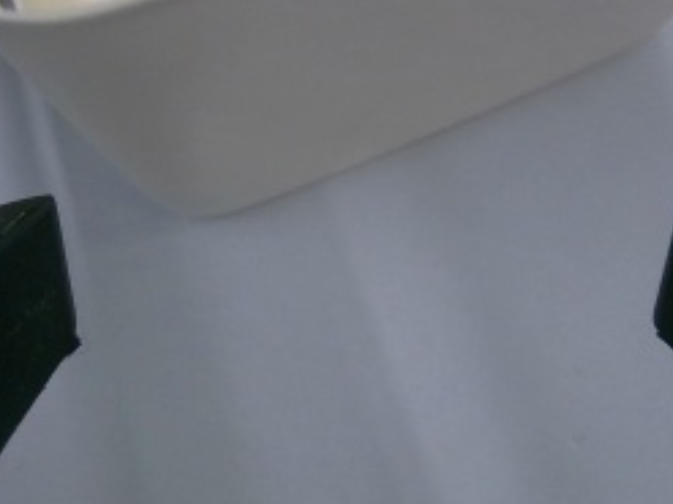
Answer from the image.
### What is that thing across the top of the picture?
A whitish plastic bin or tub

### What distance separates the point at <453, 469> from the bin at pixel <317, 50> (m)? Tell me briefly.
The 3D distance between the point at <453, 469> and the bin at pixel <317, 50> comes to 0.16 m.

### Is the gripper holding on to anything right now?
No, nothing

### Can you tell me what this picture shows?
A close view of a pale container resting on a light, slightly wrinkled cloth, with two dark gripper fingers at the left and right edges.

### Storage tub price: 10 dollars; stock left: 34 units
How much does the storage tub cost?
10 dollars

